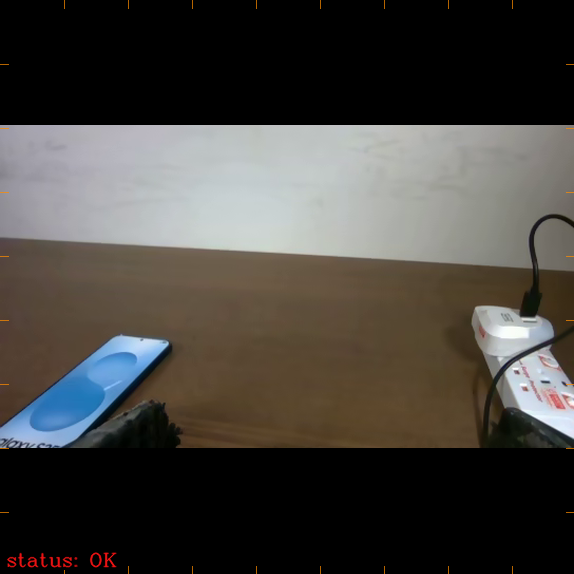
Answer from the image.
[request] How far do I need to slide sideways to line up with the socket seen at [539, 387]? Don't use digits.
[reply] right by nineteen centimetres
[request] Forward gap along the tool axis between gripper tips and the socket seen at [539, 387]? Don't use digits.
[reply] eighteen centimetres
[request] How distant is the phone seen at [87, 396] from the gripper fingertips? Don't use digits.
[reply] thirty-two centimetres
